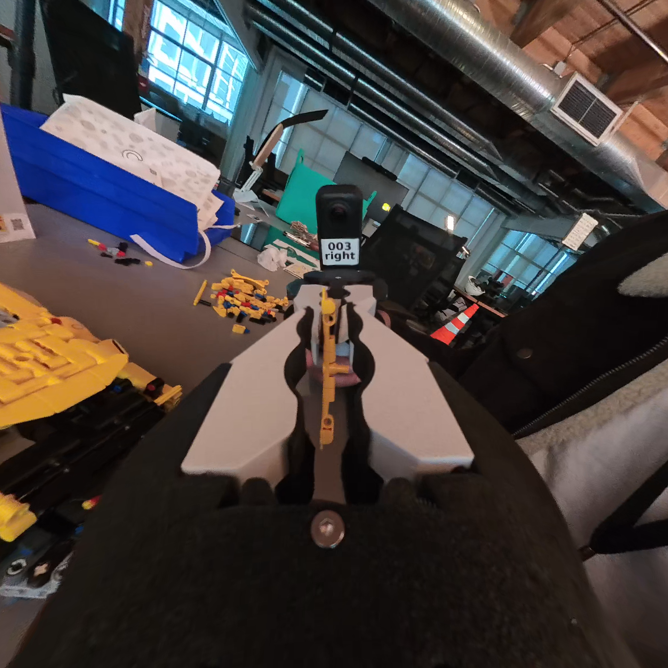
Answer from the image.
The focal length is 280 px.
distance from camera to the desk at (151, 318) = 12.5 in
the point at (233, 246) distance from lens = 26.4 in
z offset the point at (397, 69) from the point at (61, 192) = 152.5 in
